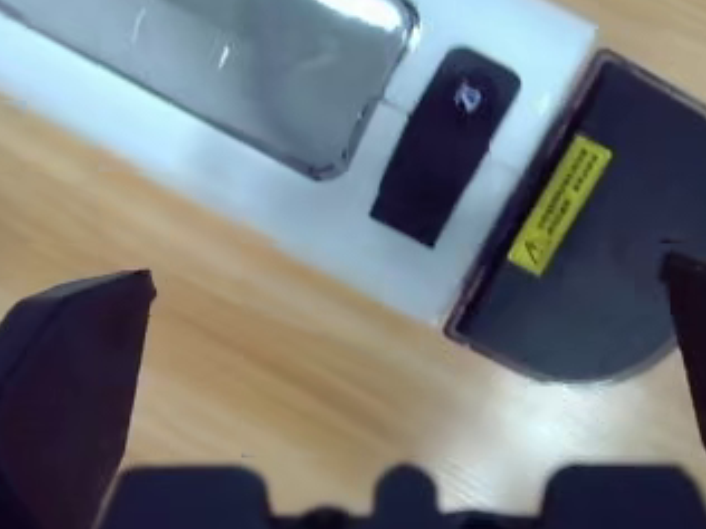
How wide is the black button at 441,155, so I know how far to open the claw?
about 2.0 cm

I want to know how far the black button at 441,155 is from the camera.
about 16.3 cm

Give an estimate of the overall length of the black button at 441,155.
about 4.7 cm

